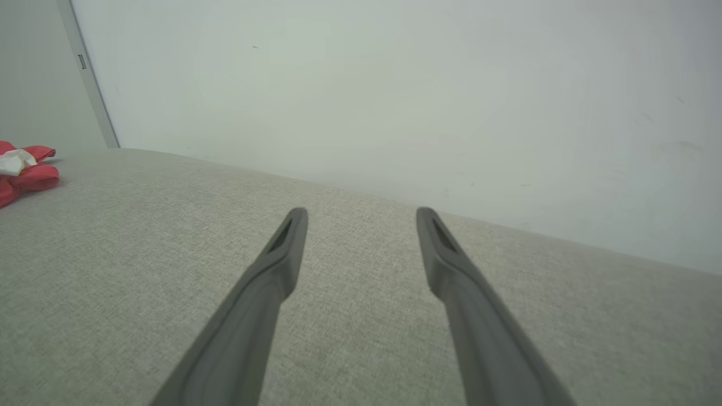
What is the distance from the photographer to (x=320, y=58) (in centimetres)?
46.1

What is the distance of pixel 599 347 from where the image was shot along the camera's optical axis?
5.38 inches

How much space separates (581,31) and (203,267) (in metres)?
0.462

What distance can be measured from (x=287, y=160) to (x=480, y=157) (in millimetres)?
373

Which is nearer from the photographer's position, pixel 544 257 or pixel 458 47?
pixel 544 257

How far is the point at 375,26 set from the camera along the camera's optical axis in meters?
0.406

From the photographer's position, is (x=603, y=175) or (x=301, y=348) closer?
(x=301, y=348)

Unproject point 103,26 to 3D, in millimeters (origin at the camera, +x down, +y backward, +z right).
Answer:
(-439, -659, -646)

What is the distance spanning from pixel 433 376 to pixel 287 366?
6.7cm

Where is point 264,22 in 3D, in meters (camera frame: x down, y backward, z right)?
(-0.311, -0.478, -0.166)

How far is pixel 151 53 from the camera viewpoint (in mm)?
626

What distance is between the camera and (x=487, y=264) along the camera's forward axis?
19.8cm

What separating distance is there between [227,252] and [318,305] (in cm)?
8.6

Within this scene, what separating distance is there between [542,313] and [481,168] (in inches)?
11.97

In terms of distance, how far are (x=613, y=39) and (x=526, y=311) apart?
35.3 cm

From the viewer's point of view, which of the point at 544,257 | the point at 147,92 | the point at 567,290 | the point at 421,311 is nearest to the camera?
the point at 421,311

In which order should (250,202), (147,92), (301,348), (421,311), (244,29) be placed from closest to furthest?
(301,348) → (421,311) → (250,202) → (244,29) → (147,92)

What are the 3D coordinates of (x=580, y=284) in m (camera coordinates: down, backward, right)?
(0.059, -0.183, 0.152)

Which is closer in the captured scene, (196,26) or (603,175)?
(603,175)

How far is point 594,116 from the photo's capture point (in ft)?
1.114

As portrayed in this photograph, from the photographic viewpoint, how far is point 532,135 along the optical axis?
37.8cm

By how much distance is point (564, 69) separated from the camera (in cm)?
33.4

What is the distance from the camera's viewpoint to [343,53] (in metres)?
0.443
